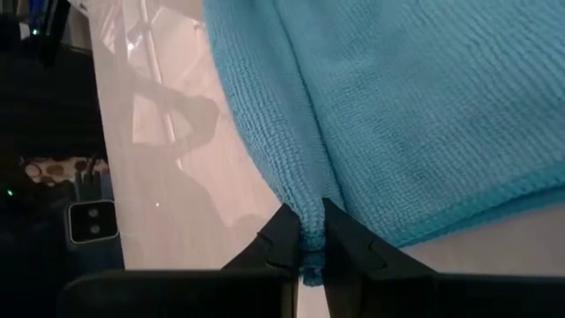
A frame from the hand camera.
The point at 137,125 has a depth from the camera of 29.5 cm.
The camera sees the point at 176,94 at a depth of 24.2 cm.
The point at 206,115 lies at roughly 21.2 cm from the camera.
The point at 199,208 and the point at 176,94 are 10.0 cm apart.
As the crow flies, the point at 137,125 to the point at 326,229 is 27.2 cm.
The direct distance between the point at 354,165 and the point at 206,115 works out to 13.2 cm.
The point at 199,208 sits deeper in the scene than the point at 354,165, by 9.9 cm.
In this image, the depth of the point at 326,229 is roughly 8.6 cm.
